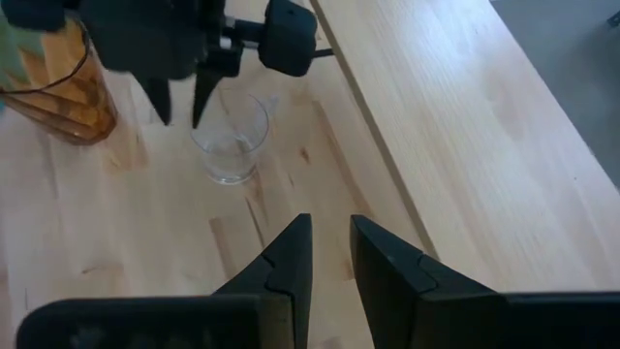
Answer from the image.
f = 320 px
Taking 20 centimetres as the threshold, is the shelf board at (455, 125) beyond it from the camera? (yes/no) yes
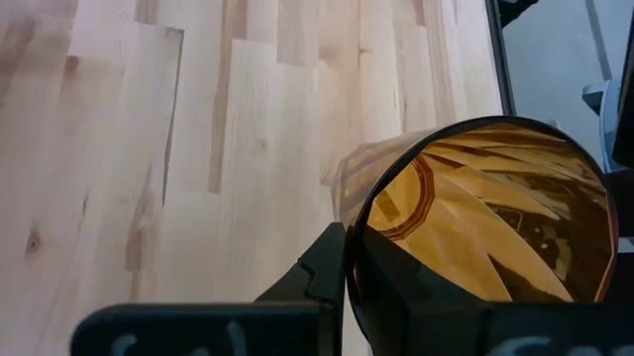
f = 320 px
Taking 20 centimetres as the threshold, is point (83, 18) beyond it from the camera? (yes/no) yes
